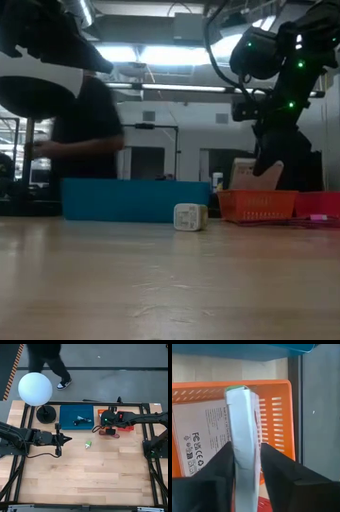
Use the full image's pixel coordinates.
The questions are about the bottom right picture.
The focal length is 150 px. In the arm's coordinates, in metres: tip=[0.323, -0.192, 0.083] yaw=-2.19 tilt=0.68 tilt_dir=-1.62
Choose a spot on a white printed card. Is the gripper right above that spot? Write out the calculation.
White printed card: pixel (241, 414)
Spot straight below the gripper: (206, 442)
Error right in the picture ≈ -0.022 m, ignoring height (the point only appears right of the landing spot because of the viewpoint)
Error up in the picture ≈ 0.025 m
Picture right, in the arm's axes = (cos(yaw), sin(yaw)) = (cos(-2.19), sin(-2.19)) = (-0.580, -0.814)
Picture up, in the arm's axes = (-sin(yaw), cos(yaw)) = (0.814, -0.580)
Move = error right * picture right + error up * picture up = -0.022 * (-0.580, -0.814) + 0.025 * (0.814, -0.580) = (0.033, 0.003) m
New position = tip + move = (0.323, -0.192) + (0.033, 0.003) = (0.356, -0.189) m
Distance to move = sqrt(0.033^2 + 0.003^2) = 0.033 m
Lined up (within 0.02 m)? 0.033 >= 0.02, so no
